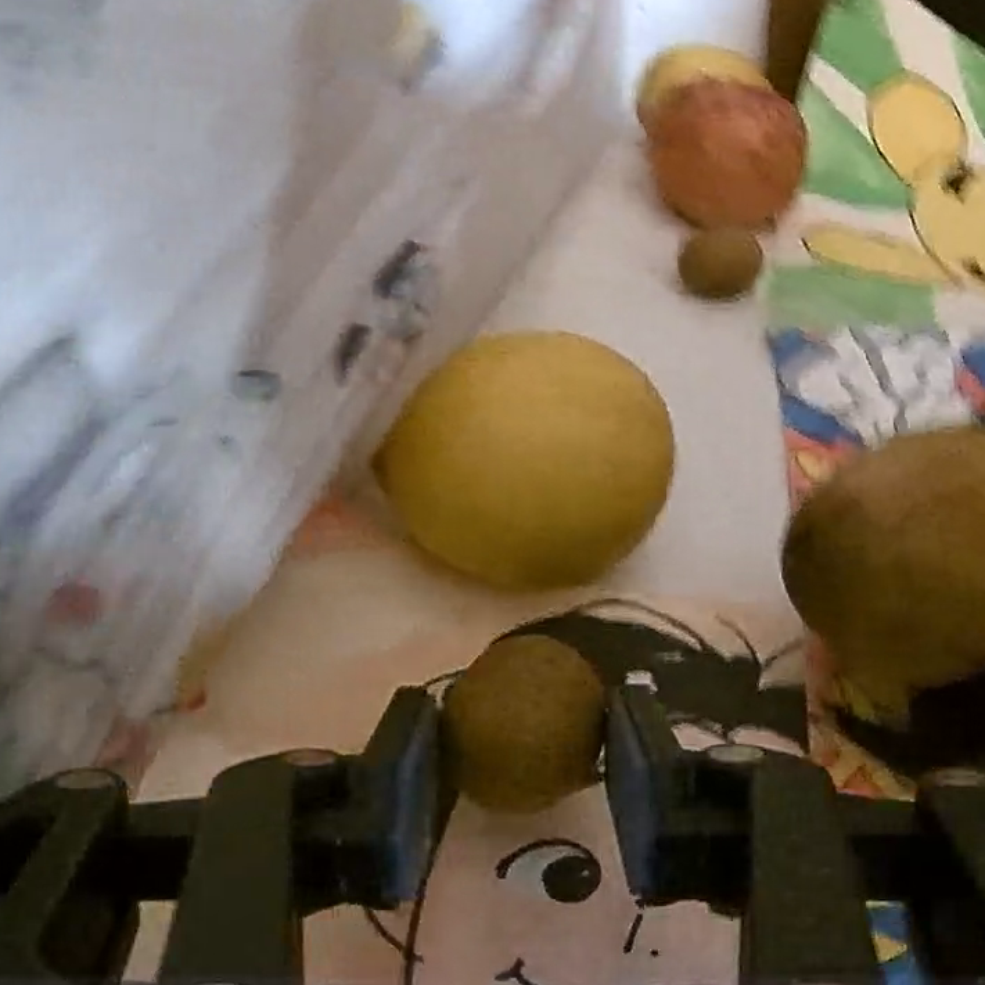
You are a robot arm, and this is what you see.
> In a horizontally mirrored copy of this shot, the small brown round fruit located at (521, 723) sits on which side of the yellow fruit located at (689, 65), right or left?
Right
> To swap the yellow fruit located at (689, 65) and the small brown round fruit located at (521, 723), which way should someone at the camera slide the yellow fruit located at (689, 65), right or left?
Left
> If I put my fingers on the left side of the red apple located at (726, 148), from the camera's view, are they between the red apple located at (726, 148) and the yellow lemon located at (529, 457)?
Yes
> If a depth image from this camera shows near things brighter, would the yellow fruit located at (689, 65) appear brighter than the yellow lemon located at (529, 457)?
No
